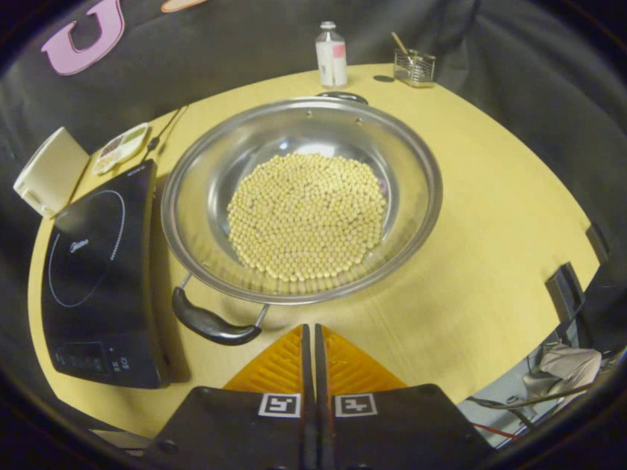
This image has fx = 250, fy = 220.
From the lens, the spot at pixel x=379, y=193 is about 25 cm away.
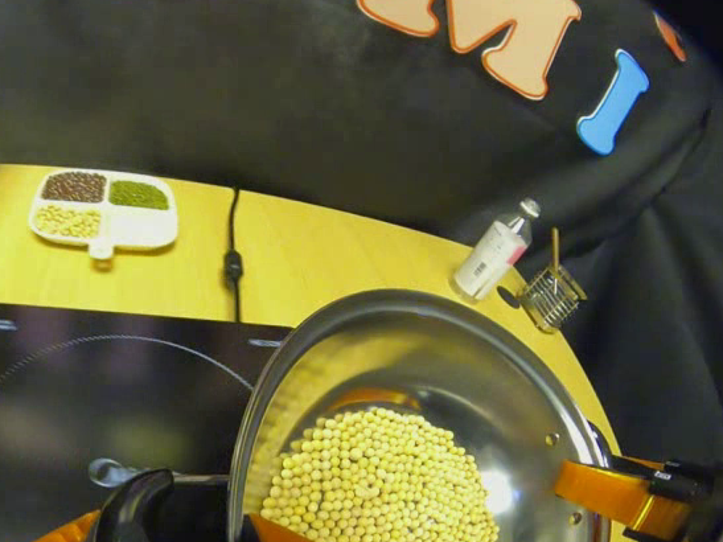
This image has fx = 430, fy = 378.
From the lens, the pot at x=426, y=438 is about 23 cm away.
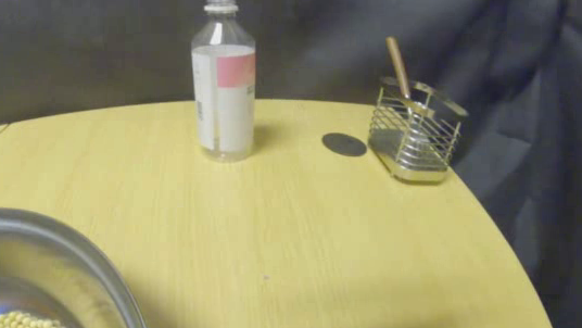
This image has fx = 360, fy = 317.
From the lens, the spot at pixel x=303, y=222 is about 30 cm away.
